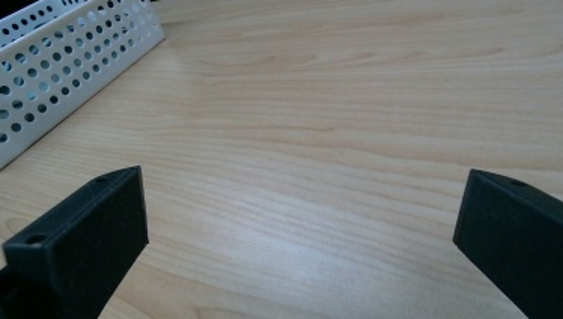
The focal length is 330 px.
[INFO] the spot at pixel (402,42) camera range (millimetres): 271
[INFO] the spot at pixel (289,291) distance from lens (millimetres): 141
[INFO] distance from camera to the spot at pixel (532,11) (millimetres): 255
